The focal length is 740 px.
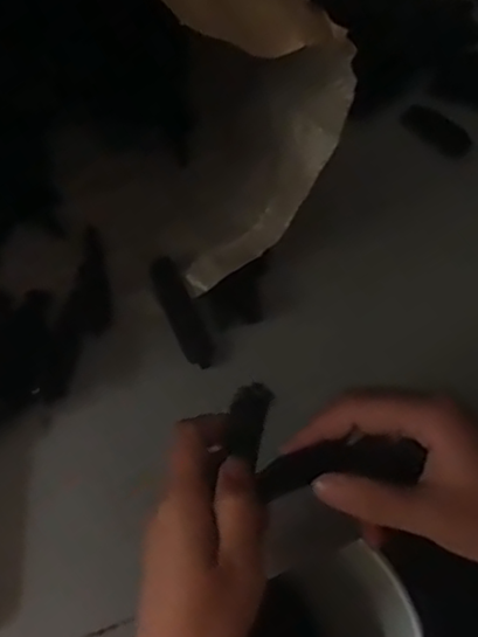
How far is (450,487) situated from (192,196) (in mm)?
259

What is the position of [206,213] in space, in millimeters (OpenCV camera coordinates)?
(-24, -71, 503)

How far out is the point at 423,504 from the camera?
0.34 m

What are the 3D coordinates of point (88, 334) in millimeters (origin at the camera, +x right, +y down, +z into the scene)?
(-98, 10, 470)

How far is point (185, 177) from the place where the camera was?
50.9 cm

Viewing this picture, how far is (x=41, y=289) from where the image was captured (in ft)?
1.56

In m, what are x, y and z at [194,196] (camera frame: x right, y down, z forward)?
(-0.032, -0.083, 0.506)

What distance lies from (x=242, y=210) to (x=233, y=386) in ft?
0.38

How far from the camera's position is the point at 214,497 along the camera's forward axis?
1.126 feet

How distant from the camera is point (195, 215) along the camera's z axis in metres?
0.51

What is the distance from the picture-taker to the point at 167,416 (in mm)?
463

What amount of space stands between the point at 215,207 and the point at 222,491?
0.726 ft

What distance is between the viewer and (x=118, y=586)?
0.42m

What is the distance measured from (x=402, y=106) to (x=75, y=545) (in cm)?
39.4

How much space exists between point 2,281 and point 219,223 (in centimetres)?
14.9

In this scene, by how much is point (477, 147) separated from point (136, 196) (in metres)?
0.26

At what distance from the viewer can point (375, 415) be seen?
0.35 meters

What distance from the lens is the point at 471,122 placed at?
0.59 meters
